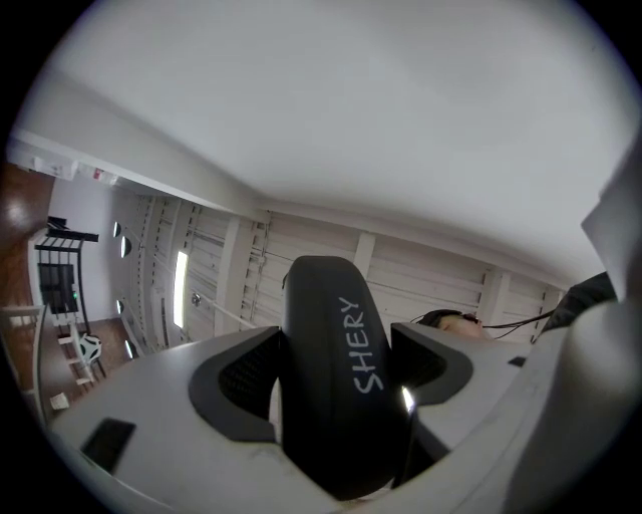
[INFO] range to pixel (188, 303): 2.57 metres
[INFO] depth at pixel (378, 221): 1.33 metres
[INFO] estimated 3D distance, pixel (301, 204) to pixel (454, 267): 2.00 metres
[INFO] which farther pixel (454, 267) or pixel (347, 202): Pixel (454, 267)
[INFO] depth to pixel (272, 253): 2.12 metres
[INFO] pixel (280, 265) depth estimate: 2.09 metres
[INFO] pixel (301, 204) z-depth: 1.53 metres
